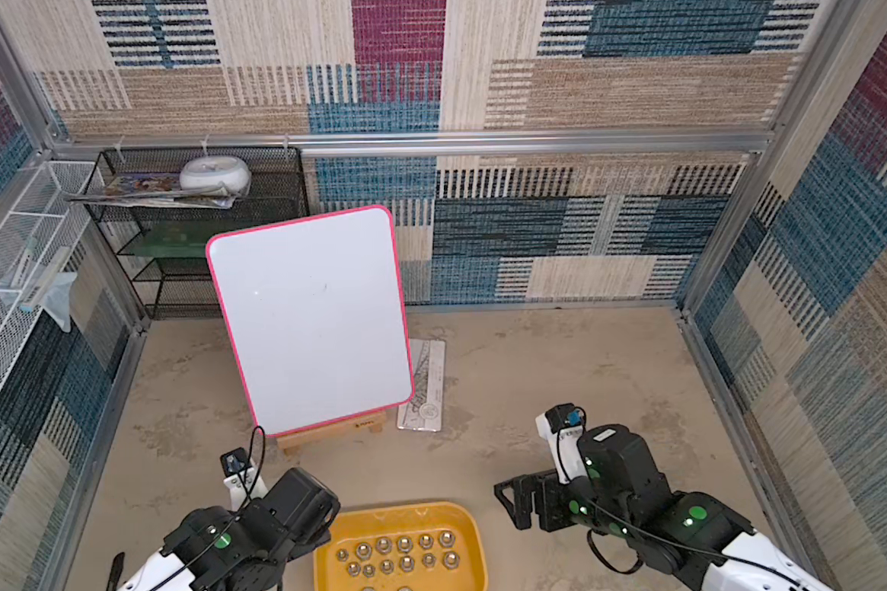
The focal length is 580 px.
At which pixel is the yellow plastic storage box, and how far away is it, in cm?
(406, 562), 87.8 cm
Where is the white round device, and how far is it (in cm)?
(224, 174), 90.1 cm
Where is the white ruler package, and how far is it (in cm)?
(422, 411), 105.5 cm
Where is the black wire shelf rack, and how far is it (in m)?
(159, 209), 0.814 m
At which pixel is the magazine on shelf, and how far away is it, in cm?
(128, 191), 92.5 cm
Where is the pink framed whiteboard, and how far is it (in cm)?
(320, 315), 89.3 cm
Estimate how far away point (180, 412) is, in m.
1.075
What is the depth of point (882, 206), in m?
0.771
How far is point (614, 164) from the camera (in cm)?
102.0
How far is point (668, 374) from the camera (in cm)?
112.8
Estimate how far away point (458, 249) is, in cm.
116.5
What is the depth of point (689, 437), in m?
1.027
